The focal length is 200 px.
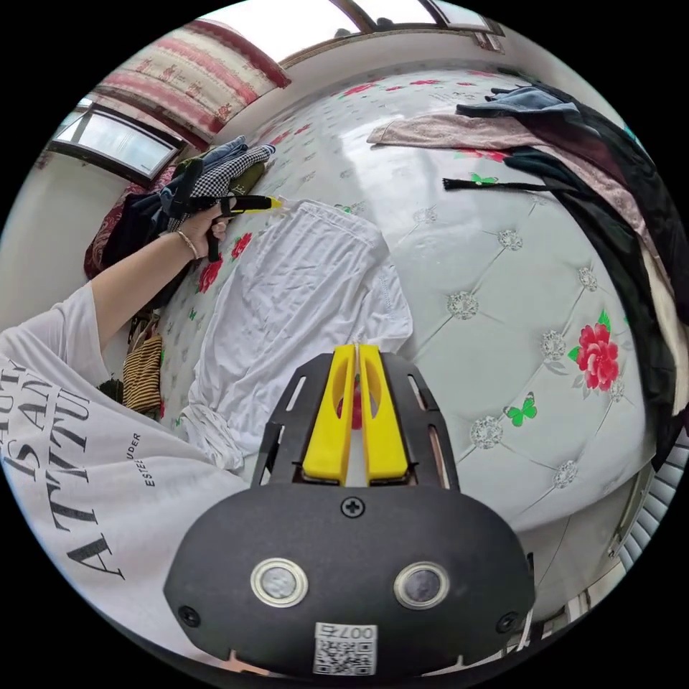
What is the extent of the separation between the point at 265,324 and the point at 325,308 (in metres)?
0.122

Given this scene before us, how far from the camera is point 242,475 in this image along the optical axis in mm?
285

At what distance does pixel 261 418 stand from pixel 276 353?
10.5 cm

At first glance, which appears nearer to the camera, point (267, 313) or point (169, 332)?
point (267, 313)

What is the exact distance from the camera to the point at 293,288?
30.1 cm

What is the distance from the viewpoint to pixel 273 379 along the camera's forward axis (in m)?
0.287

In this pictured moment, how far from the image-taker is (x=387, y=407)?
79 millimetres

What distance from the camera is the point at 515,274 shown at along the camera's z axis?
16.9cm

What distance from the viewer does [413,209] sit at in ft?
0.779

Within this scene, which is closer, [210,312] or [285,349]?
[285,349]

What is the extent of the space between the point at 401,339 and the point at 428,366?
39 mm

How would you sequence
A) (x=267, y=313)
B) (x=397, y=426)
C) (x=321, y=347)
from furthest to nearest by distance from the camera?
(x=267, y=313), (x=321, y=347), (x=397, y=426)

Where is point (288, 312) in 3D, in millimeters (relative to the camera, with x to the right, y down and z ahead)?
(-86, -58, 294)

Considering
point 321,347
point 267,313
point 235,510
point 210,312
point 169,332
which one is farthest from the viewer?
point 169,332

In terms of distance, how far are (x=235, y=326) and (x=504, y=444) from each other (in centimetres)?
44.5

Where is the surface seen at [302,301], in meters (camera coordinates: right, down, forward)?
(-0.063, -0.072, 0.284)

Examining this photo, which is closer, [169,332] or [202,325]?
[202,325]

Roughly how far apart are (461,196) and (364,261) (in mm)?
180

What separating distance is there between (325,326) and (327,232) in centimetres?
16.4

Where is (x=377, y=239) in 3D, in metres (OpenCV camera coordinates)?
(0.041, -0.142, 0.232)

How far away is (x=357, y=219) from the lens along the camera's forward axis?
0.869 ft

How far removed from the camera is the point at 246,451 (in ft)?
0.948

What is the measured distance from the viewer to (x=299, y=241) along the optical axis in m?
0.319
